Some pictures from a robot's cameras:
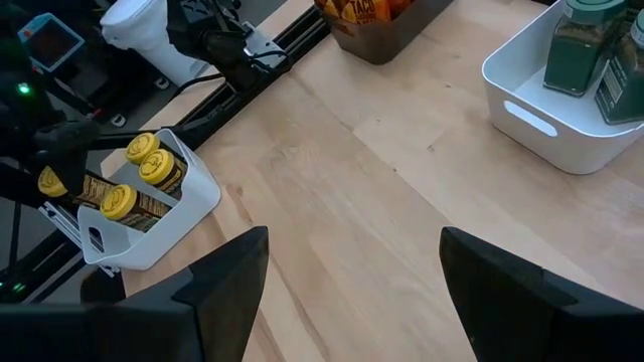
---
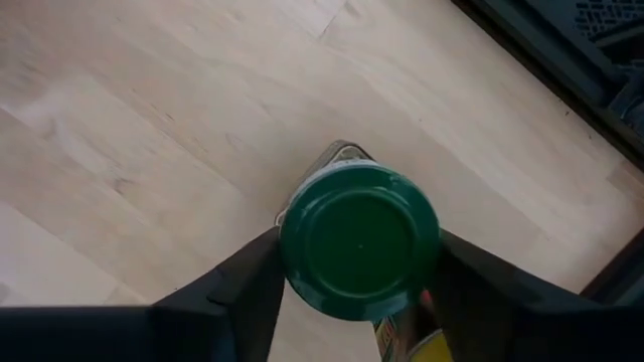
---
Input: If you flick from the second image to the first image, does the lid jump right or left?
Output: left
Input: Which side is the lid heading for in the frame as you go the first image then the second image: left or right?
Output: right
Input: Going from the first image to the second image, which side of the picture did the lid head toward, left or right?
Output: right
